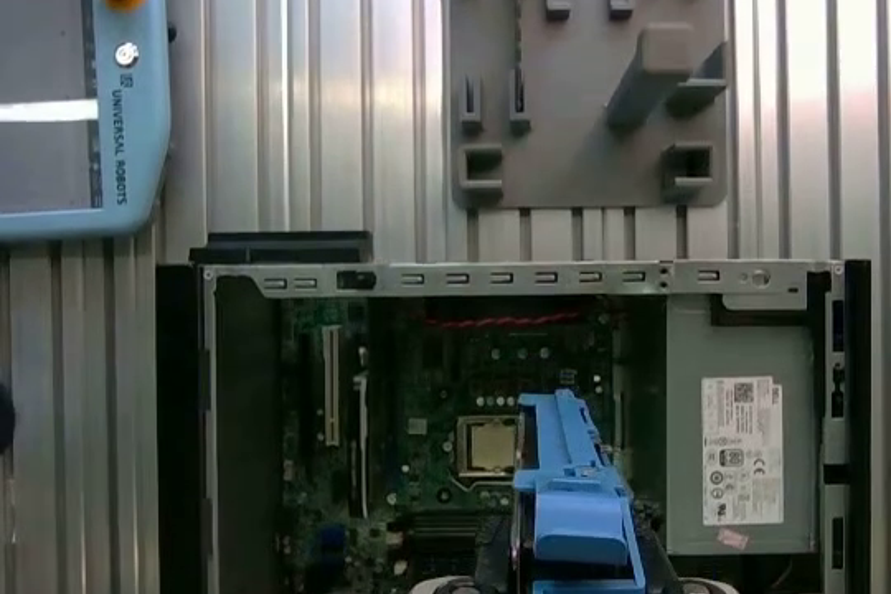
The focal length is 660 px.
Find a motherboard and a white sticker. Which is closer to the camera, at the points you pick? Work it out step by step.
Motherboard: pixel (480, 429), depth: about 47.5 cm
White sticker: pixel (741, 429), depth: about 34.2 cm
Depths: 34.2 < 47.5
Closer to the camera: white sticker
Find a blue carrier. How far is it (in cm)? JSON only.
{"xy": [568, 494], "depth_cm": 13.9}
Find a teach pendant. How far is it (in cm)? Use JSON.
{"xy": [76, 66], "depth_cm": 45.5}
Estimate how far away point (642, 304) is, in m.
0.418
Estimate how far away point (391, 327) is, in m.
0.477
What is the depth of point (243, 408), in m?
0.382
